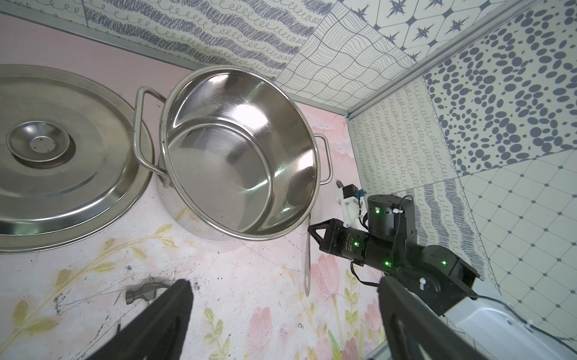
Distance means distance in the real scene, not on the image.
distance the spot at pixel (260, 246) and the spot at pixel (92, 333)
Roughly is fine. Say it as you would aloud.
Twenty-eight centimetres
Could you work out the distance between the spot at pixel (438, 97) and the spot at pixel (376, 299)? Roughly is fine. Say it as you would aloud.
Sixty-one centimetres
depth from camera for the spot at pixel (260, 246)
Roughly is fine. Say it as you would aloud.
Forty-five centimetres
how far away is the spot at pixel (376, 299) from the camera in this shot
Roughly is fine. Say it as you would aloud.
Sixty-two centimetres
